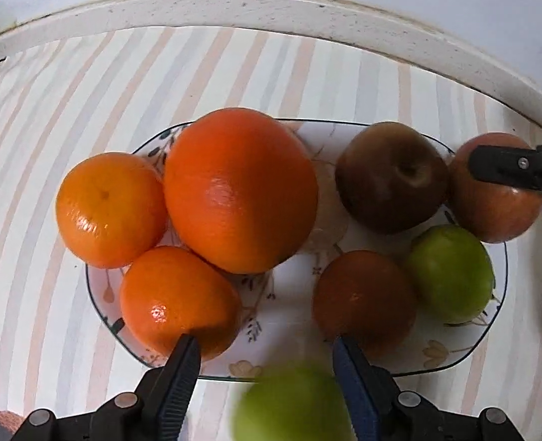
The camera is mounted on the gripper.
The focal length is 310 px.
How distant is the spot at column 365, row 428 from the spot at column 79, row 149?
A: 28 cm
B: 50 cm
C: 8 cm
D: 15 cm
A

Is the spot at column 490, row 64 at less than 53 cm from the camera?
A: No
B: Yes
B

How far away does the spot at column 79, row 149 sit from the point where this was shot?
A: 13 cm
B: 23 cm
B

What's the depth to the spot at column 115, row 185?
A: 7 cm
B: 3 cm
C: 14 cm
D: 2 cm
C

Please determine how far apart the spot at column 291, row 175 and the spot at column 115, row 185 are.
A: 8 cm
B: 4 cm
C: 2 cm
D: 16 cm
A

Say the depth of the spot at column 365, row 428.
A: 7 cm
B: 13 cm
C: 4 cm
A

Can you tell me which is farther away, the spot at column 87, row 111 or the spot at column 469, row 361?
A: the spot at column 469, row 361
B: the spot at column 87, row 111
B

